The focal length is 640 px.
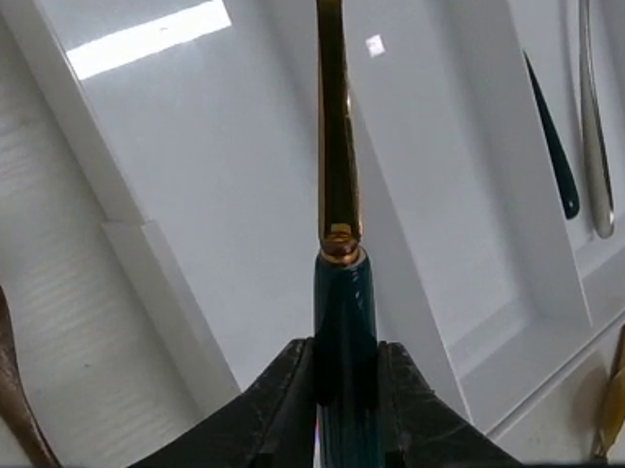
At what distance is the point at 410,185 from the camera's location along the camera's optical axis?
255 mm

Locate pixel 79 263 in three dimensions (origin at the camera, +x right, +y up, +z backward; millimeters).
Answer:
(-70, -9, -198)

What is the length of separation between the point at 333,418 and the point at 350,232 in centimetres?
3.9

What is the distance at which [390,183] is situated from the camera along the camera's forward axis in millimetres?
250

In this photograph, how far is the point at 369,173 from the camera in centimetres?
23.2

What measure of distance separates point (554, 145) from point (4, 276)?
0.23 m

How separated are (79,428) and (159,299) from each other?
0.05 meters

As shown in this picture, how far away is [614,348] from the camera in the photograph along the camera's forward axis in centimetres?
34.3

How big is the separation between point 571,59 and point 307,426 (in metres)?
0.25

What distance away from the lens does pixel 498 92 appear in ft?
0.88

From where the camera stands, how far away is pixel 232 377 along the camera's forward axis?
0.21 meters

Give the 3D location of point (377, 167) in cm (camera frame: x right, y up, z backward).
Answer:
(2.4, 2.4, -23.0)

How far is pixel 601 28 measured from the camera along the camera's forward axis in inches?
12.28

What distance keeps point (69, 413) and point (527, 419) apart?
0.715ft

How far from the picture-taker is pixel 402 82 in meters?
0.25

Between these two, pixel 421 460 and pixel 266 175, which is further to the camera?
pixel 266 175

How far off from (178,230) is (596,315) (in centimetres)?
19.2

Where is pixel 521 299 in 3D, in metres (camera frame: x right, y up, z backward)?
(0.099, -0.031, -0.294)

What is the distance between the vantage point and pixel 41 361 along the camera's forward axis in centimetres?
19.3

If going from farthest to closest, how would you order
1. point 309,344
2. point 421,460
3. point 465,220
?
point 465,220 → point 309,344 → point 421,460

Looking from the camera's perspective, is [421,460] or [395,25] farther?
[395,25]

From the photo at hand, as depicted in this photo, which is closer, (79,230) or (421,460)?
(421,460)

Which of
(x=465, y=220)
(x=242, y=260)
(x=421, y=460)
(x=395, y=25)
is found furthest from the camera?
(x=465, y=220)
